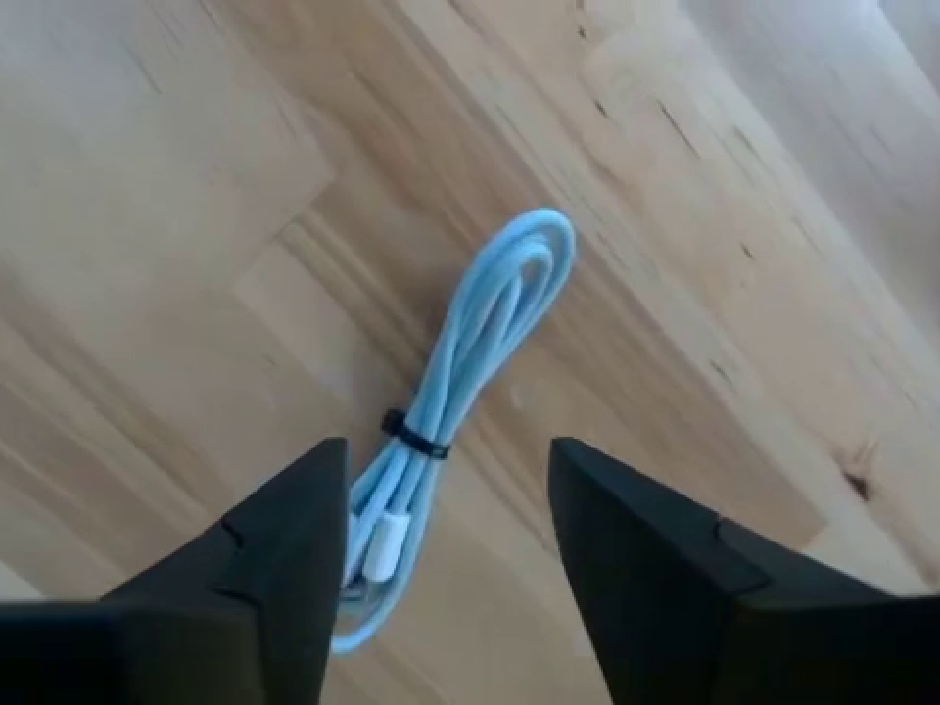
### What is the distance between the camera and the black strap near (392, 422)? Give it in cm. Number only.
15.5

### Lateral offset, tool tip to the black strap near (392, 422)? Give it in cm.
left by 1.2

